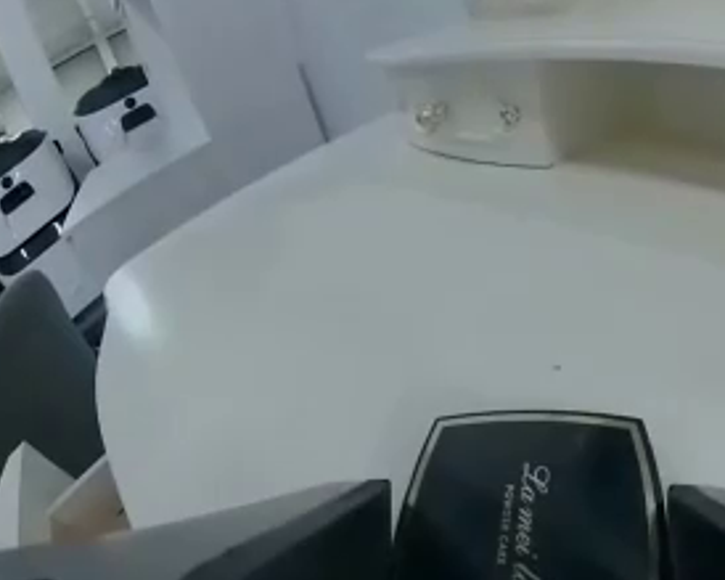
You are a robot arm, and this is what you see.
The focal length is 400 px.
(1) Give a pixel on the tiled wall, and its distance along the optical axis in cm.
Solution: There isn't a tiled wall in this view.
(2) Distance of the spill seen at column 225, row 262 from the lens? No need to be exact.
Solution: I can't find the spill in this picture.
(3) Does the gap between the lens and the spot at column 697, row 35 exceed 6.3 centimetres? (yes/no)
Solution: Yes.
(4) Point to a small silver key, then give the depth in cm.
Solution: No small silver key in view, so I can't say.
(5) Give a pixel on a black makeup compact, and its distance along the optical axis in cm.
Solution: column 522, row 538, 8 centimetres
